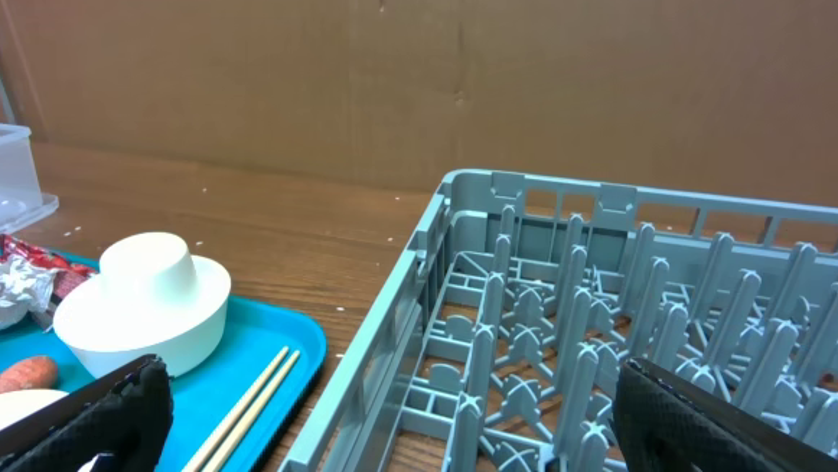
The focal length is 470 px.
### If the end effector travels 32 centimetres straight along where it's pointed, does it stop short of the bowl located at x=146, y=308? Write 1 for yes and 0 for no.
0

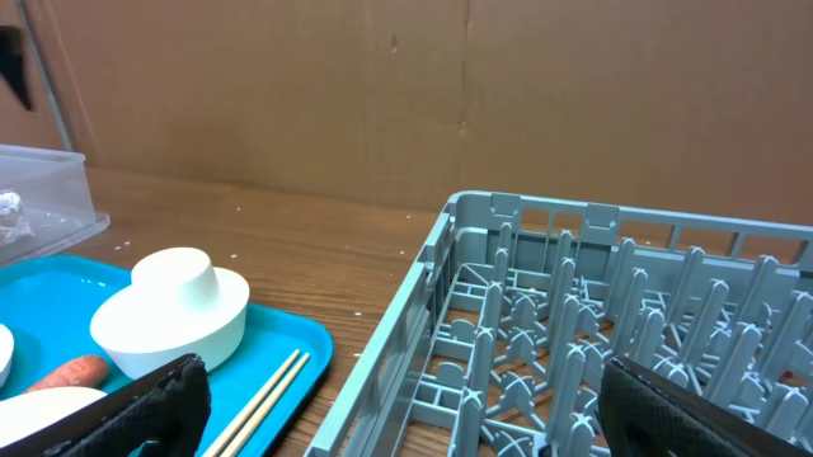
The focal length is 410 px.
### If the end effector travels 30 centimetres straight along where it's pointed, does it stop short of the bowl located at x=173, y=316? Write 1 for yes and 0 for no.
0

